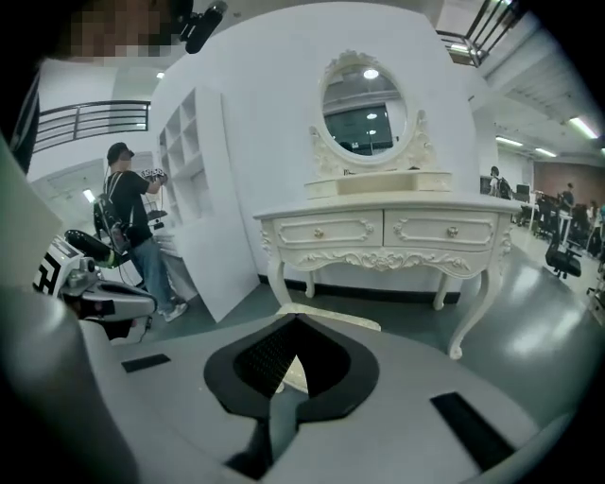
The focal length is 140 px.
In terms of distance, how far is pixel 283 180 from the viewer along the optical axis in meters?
0.85

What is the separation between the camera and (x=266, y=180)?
35.13 inches

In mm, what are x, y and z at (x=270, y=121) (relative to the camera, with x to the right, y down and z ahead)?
(-199, -749, 725)

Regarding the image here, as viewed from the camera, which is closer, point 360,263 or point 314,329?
point 314,329

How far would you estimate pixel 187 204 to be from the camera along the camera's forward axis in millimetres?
1118

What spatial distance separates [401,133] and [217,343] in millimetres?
901

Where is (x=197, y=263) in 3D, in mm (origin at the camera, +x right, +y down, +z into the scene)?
(-683, 140, 797)

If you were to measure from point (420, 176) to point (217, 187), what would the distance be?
1191 millimetres

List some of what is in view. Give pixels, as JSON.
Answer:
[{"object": "person", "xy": [131, 227]}, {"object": "stool", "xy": [333, 315]}, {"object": "oval mirror", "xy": [364, 103]}]

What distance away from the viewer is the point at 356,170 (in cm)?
64.8

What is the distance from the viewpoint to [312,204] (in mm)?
494

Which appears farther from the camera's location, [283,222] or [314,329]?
[283,222]

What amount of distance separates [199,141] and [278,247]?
0.93 metres

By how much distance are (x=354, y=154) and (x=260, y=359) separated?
0.80 m

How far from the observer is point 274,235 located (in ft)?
1.83

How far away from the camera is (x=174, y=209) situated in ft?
3.68

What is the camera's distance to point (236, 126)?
32.06 inches

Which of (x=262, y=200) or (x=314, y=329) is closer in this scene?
(x=314, y=329)
